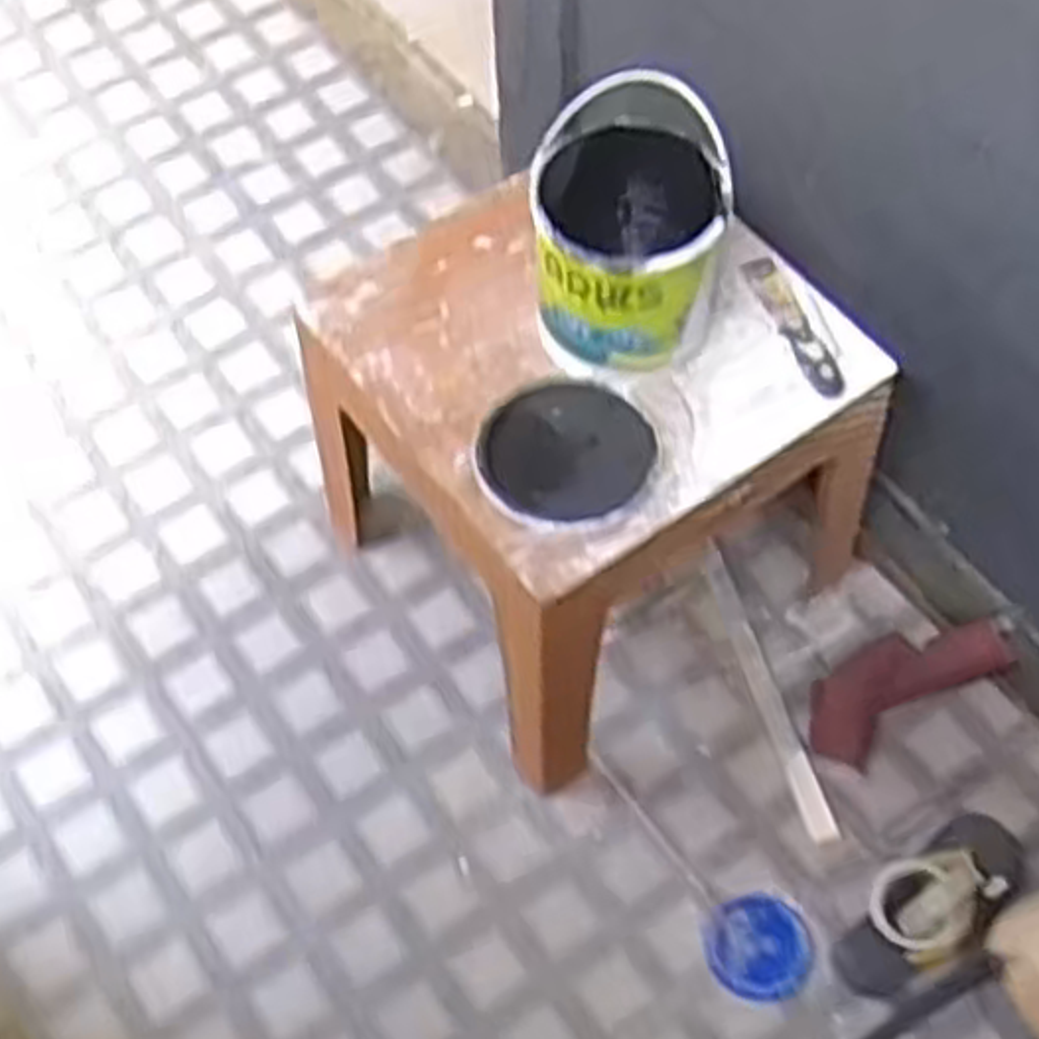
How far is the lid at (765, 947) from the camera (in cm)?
148.6
